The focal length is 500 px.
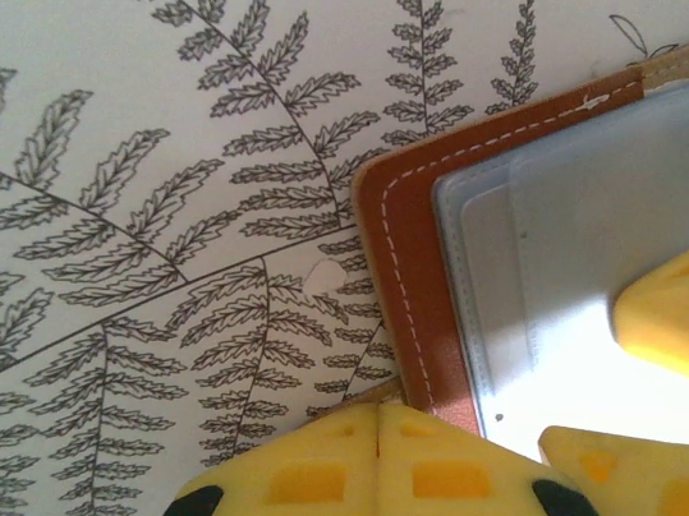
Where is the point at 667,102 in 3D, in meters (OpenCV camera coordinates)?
(0.061, -0.029, 0.089)

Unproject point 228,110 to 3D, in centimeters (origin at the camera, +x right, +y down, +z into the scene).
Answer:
(-1.6, -2.0, 6.9)

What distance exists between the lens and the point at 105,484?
0.268 feet

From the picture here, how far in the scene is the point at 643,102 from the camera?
0.288 feet

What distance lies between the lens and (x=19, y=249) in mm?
66

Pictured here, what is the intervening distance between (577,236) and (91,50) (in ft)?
0.27

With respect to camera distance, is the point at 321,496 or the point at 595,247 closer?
the point at 321,496

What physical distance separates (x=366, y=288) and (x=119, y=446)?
0.05 m

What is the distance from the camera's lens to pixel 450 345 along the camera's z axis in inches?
3.53

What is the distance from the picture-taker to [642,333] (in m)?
0.10

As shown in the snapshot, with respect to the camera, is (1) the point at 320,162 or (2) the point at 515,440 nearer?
(1) the point at 320,162

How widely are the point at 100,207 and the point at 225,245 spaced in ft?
0.06

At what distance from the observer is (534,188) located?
85 mm

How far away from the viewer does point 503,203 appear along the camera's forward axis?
83mm

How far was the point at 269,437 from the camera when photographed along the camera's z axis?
0.09 metres

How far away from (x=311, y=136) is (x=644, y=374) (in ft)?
0.31

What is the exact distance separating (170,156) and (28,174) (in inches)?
0.67

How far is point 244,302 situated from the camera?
3.11 inches

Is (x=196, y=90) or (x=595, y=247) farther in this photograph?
(x=595, y=247)

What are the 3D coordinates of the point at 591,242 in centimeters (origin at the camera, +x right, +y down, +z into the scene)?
(4.7, -0.3, 9.3)

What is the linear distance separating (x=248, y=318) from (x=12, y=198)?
0.04m
